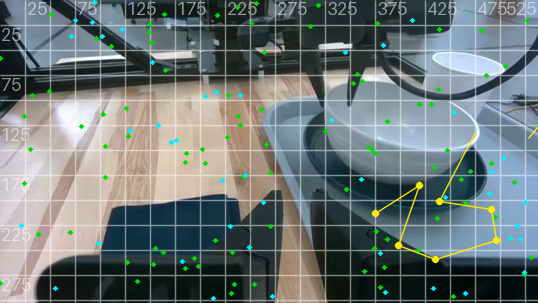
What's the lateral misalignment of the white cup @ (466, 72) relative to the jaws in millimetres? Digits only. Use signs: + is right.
+249

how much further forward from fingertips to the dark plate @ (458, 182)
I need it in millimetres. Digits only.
170

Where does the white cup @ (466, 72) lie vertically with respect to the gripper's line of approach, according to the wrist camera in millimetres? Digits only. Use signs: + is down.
-30

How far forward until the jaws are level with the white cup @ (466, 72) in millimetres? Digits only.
279

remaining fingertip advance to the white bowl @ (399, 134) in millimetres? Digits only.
234

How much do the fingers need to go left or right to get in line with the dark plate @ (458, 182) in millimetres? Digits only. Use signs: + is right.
+193

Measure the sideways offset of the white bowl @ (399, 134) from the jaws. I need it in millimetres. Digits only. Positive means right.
+151

